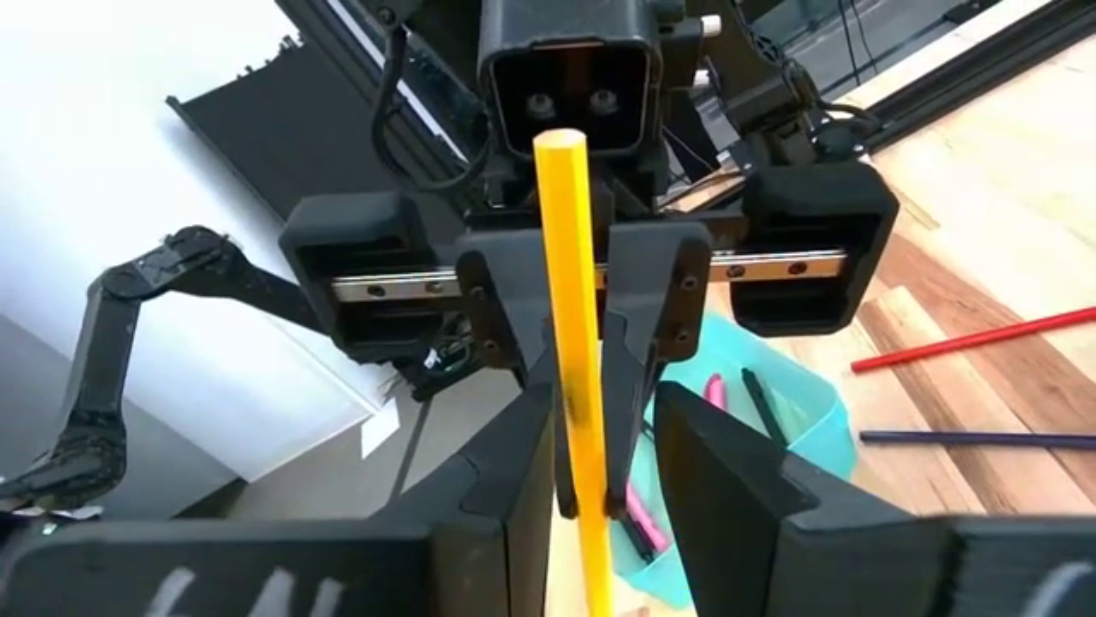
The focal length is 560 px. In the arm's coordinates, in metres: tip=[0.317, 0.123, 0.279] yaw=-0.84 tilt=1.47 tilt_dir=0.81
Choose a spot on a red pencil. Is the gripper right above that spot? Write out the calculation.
Red pencil: at (976, 338)
Where the gripper would land: below the picture
Error right in the picture ≈ 0.156 m
Error up in the picture ≈ 0.249 m
Picture right, in the arm's axes = (cos(yaw), sin(yaw)) = (cos(-0.84), sin(-0.84)) = (0.667, -0.745)
Picture up, in the arm's axes = (-sin(yaw), cos(yaw)) = (0.745, 0.667)
Move = error right × picture right + error up × picture up = 0.156 × (0.667, -0.745) + 0.249 × (0.745, 0.667) = (0.290, 0.050) m
Goal = tip + move = (0.317, 0.123) + (0.290, 0.050) = (0.607, 0.173) m
Distance to move = √(0.290² + 0.050²) = 0.294 m
Lined up (within 0.02 m)? 0.294 ≥ 0.02, so no
